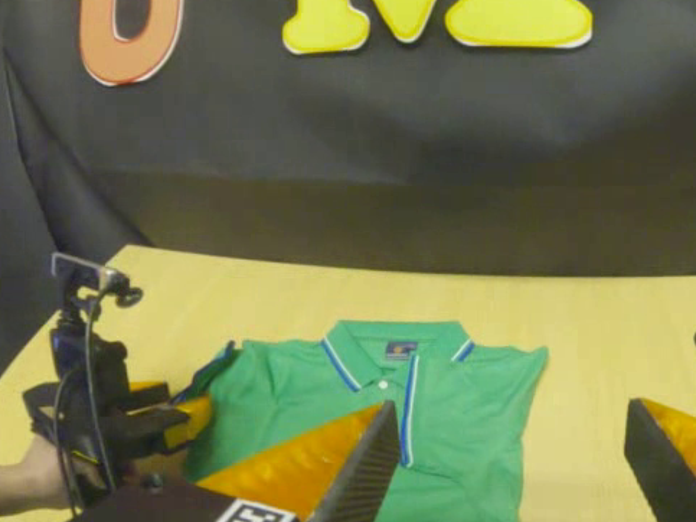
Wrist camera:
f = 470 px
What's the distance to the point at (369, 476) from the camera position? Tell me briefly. 4.8 inches, roughly.
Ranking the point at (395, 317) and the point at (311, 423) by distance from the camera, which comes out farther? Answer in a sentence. The point at (395, 317) is more distant.
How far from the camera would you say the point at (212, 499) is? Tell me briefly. Maybe 3.4 inches.
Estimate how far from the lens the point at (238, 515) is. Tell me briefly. About 3.2 inches.
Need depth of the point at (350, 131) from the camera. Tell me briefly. Roughly 21.1 inches.
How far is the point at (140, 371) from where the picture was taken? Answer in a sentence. I'd say 23.5 inches.
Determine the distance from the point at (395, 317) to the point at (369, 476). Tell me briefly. ~19.3 inches
